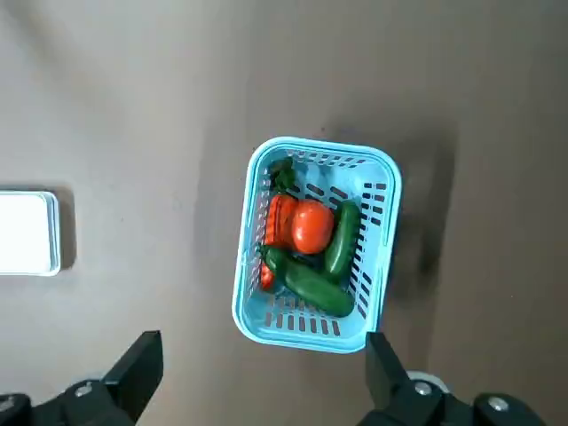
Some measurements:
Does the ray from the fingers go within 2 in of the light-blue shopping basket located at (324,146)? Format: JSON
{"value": false}

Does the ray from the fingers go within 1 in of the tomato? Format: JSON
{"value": false}

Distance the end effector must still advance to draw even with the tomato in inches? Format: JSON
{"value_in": 14.7}

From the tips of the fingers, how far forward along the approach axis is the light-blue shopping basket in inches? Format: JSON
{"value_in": 11.6}

